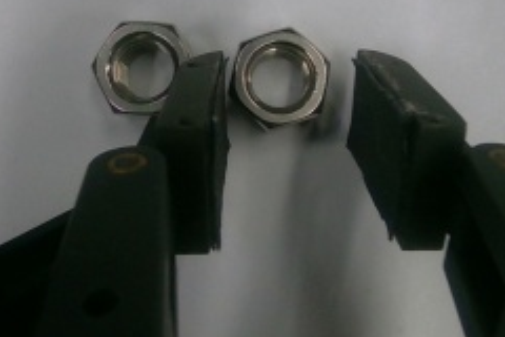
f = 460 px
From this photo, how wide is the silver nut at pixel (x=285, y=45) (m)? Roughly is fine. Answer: About 0.02 meters.
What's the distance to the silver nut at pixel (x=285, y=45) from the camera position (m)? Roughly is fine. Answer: About 0.10 meters.
